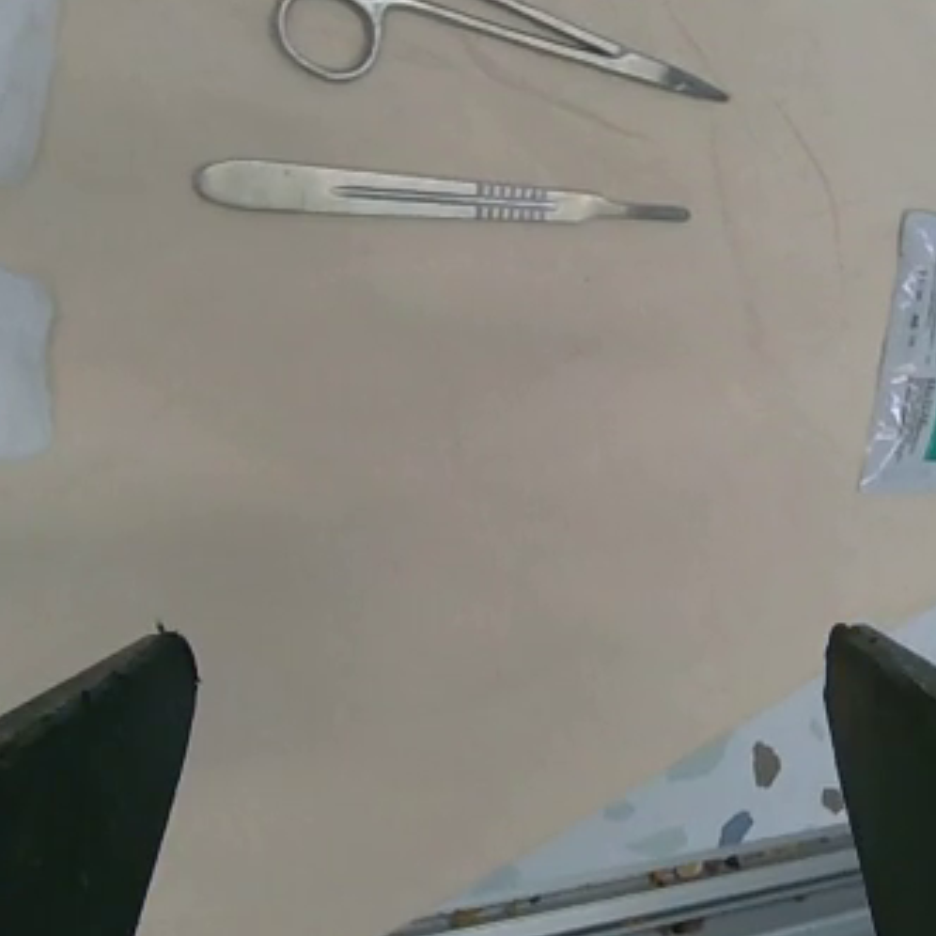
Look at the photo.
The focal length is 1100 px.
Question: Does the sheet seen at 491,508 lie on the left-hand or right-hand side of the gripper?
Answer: My answer: left.

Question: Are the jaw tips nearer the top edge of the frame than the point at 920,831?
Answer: Yes.

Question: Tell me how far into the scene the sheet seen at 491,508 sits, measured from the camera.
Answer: Approximately 31.3 centimeters.

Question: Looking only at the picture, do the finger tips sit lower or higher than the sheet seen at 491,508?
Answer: The finger tips are lower in the picture.

